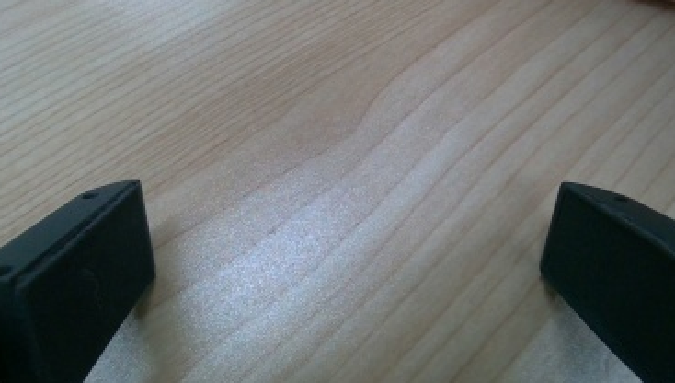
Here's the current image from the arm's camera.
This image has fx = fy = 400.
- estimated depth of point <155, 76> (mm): 120
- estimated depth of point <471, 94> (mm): 124
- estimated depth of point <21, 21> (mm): 126
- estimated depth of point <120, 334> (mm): 90
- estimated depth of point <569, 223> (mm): 83
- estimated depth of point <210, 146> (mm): 112
